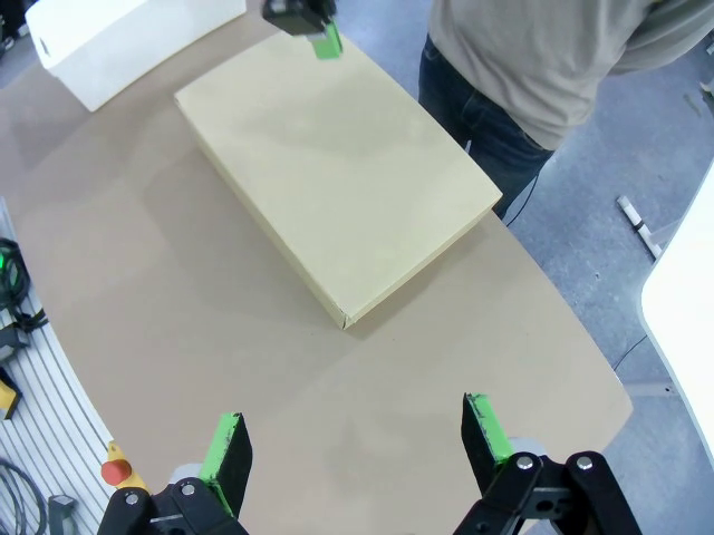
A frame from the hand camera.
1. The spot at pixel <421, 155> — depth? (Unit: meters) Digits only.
0.415
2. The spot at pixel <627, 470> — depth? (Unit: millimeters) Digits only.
1291
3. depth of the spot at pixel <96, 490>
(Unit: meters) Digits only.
0.533
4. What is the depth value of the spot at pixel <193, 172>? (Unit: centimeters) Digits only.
52.7
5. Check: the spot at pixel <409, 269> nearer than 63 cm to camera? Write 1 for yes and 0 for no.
1
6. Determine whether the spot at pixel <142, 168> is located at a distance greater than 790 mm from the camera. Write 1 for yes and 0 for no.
0
